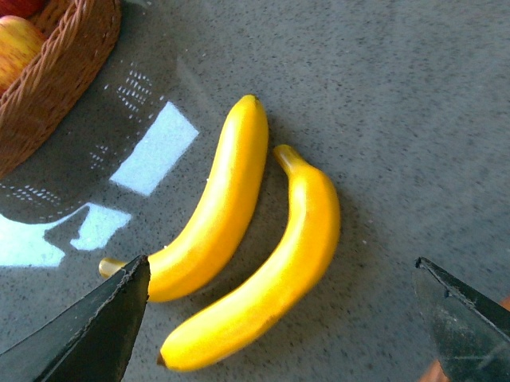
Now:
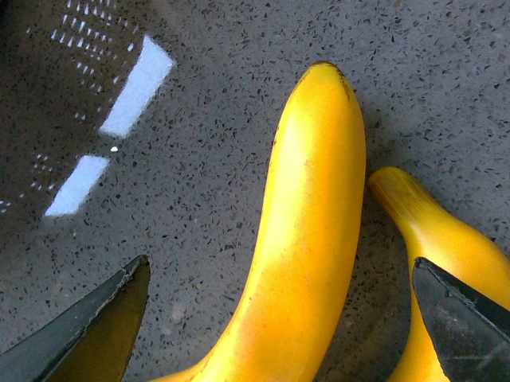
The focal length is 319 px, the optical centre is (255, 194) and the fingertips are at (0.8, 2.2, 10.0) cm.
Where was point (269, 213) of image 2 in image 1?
[215, 171]
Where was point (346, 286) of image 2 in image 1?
[253, 202]
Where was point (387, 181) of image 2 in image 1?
[281, 150]
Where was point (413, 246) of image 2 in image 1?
[288, 178]
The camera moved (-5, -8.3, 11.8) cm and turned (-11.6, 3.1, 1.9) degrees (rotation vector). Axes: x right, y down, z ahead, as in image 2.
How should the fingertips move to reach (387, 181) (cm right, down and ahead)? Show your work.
Same point in image 1: (281, 150)
Lens distortion: small
Corrected for the turn = (281, 150) rotated by (11.6, -3.1, -1.9) degrees = (262, 81)
Shift in x = 262 − 387 = -125 px
Pixels from centre = 262 − 255 = 7 px
Depth = (focal length × move right − pixels from centre × move ahead) / shift = (319 × (-5) − 7 × 11.8) / (-125) = (-1595 − 82.6) / (-125) = -1677.6 / (-125) = 13.4 cm
Right of the camera = (x − centre x) × depth / focal length = (387 − 255) × 13.4 / 319 = 5.5 cm
Down from the camera = (y − centre y) × depth / focal length = (181 − 194) × 13.4 / 319 = -0.5 cm
Offset = (right, down, depth) − fingertips = (5.5, -0.5, 13.4) − (0.8, 2.2, 10.0) = (4.7, -2.7, 3.4) cm
Between the fingers? no
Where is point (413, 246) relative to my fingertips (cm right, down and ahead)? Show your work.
Same point in image 1: (288, 178)
Lens distortion: small
Corrected for the turn = (288, 178) rotated by (11.6, -3.1, -1.9) degrees = (270, 111)
Shift in x = 270 − 413 = -143 px
Pixels from centre = 270 − 255 = 15 px
Depth = (focal length × move right − pixels from centre × move ahead) / shift = (319 × (-5) − 15 × 11.8) / (-143) = (-1595 − 177) / (-143) = -1772 / (-143) = 12.4 cm
Right of the camera = (x − centre x) × depth / focal length = (413 − 255) × 12.4 / 319 = 6.1 cm
Down from the camera = (y − centre y) × depth / focal length = (246 − 194) × 12.4 / 319 = 2.0 cm
Offset = (right, down, depth) − fingertips = (6.1, 2.0, 12.4) − (0.8, 2.2, 10.0) = (5.3, -0.2, 2.4) cm
Between the fingers? no
